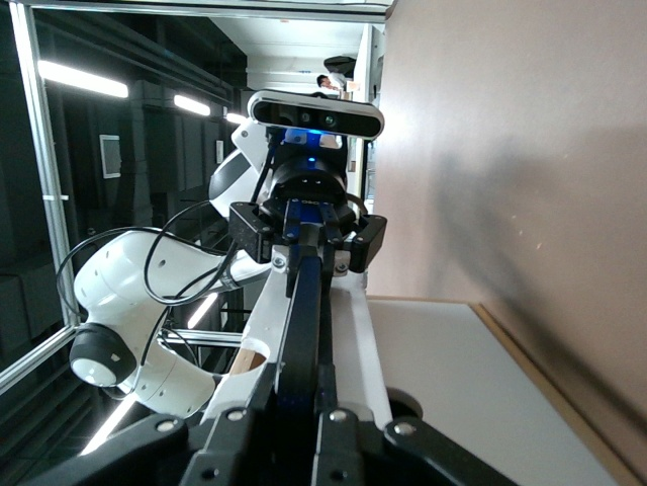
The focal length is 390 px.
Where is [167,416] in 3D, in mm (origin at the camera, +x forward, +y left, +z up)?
(115, 47, -51)

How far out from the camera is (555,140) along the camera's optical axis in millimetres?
262

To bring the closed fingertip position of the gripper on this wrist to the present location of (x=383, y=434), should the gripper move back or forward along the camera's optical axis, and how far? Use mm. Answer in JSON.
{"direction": "back", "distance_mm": 50}

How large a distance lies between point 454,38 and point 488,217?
0.891 ft

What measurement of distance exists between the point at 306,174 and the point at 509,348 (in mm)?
200

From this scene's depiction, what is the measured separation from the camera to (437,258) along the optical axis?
0.542 m

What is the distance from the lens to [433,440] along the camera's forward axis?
0.346 ft

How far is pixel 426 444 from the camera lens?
0.340 ft

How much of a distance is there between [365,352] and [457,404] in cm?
7.1

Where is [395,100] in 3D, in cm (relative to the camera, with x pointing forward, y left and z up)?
(96.4, -17.2, 35.5)

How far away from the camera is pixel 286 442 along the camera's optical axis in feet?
0.420

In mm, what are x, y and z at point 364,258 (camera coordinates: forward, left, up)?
(273, -27, -10)

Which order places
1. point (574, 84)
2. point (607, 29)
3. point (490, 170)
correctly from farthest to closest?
point (490, 170) > point (574, 84) > point (607, 29)

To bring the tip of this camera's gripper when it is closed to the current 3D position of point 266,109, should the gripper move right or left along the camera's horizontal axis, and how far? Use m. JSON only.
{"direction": "left", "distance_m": 0.033}

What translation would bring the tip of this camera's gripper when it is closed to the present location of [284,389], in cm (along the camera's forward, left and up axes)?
(-3.1, 0.3, 1.0)

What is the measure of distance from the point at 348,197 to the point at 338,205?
0.024 metres

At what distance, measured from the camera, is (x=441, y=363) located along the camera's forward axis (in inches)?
10.31

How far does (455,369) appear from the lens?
25.6 cm

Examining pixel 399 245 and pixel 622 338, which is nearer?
pixel 622 338

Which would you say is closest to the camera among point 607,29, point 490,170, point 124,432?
point 124,432

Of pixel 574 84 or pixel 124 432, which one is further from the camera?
pixel 574 84

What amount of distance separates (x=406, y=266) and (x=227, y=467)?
67.8 centimetres

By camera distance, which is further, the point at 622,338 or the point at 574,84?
the point at 574,84

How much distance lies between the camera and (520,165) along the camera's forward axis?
0.310 metres

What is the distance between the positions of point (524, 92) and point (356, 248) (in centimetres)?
18.8

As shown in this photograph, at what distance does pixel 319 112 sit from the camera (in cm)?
28.8

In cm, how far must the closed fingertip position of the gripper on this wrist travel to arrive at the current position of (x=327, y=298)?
6.9
